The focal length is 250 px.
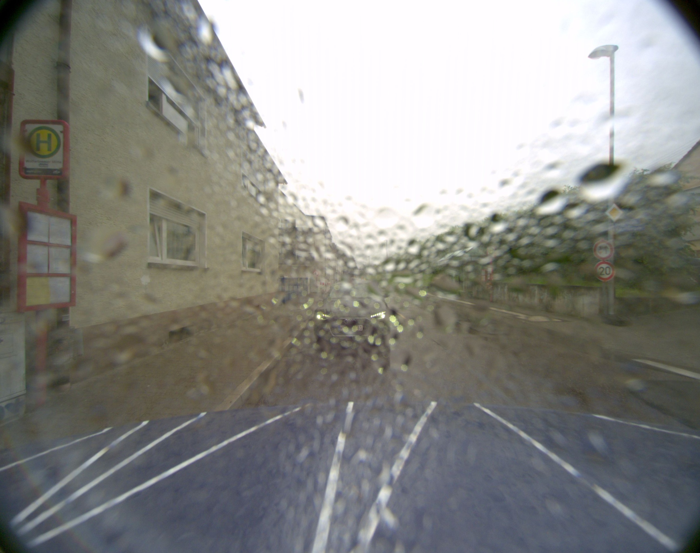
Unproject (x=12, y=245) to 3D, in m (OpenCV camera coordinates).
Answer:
(-3.69, -0.36, 2.67)

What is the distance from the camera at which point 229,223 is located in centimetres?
748

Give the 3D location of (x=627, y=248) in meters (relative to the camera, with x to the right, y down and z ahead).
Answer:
(9.54, -1.07, 8.49)

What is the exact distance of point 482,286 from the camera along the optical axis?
15371mm

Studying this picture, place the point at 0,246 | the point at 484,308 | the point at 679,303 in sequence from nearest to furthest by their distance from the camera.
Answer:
the point at 0,246 < the point at 679,303 < the point at 484,308

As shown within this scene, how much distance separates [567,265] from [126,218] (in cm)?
1508

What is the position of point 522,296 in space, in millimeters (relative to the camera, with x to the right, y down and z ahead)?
(7613, 743, 10948)

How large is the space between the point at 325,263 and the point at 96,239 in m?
25.5

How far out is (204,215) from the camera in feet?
20.3

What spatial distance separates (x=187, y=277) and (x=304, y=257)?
72.4ft

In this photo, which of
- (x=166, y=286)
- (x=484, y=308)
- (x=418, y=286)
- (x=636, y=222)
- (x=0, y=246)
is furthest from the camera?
(x=418, y=286)

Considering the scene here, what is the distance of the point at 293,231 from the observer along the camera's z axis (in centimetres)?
2748

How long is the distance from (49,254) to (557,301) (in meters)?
12.7

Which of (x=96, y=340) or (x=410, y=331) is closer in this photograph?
(x=96, y=340)

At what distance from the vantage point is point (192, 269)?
239 inches

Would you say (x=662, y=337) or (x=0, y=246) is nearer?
(x=0, y=246)

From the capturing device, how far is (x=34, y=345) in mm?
2550

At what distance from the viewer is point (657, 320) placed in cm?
717

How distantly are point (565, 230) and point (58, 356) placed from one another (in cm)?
1508

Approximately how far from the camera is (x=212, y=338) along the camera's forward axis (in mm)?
6218

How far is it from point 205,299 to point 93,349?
110 inches

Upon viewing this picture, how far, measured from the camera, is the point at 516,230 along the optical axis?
551 inches

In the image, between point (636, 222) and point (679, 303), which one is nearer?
point (679, 303)
